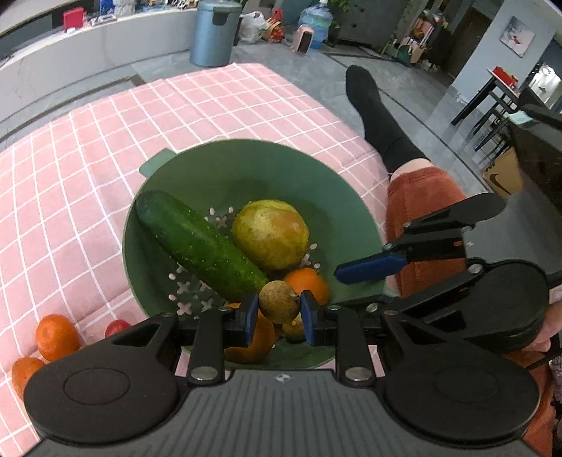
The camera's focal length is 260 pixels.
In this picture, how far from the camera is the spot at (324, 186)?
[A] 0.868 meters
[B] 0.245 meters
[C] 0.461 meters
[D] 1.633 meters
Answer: [B]
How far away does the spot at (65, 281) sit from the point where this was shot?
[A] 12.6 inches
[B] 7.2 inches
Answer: [B]
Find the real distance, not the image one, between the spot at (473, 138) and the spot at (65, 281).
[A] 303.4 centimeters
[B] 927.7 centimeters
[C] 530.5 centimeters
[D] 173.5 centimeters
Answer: [A]
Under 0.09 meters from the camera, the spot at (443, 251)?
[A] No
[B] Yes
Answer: [A]
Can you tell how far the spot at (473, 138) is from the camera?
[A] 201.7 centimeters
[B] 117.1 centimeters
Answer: [A]
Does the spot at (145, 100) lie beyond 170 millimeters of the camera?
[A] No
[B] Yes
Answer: [B]
